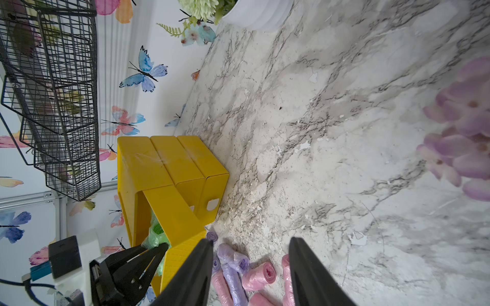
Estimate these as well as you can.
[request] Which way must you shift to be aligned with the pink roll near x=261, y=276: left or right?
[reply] Right.
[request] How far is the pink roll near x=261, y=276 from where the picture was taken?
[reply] Around 36.7 centimeters.
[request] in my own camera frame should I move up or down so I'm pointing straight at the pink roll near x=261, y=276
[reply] Down.
